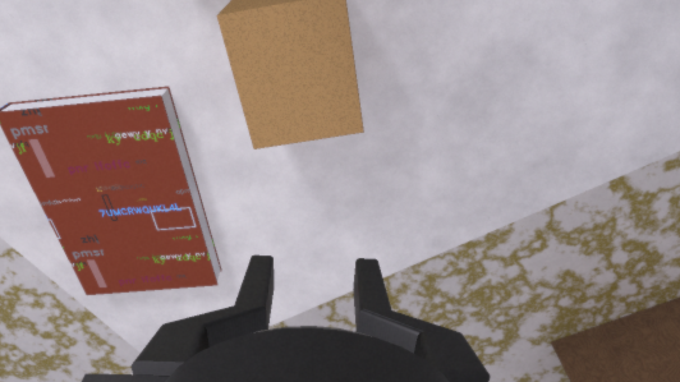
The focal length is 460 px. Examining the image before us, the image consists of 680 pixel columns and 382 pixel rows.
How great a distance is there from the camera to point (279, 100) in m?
0.38

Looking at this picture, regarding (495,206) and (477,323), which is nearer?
(495,206)

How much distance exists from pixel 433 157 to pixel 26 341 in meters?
1.88

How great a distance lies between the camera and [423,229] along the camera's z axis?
562 millimetres

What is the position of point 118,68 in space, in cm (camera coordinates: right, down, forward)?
(-21.9, -12.2, 44.3)

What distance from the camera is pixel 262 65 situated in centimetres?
36.0

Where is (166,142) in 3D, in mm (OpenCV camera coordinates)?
(-176, -49, 459)

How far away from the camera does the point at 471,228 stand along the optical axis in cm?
56.3

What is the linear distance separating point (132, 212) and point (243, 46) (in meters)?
0.26

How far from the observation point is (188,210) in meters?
0.50

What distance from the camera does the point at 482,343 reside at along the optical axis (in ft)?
5.88

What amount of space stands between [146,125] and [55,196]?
0.468 ft

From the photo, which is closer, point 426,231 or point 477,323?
point 426,231

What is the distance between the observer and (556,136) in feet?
1.64

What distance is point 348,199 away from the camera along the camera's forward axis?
1.758ft

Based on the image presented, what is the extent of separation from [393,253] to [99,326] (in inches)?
60.17

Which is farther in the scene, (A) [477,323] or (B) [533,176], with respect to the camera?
(A) [477,323]
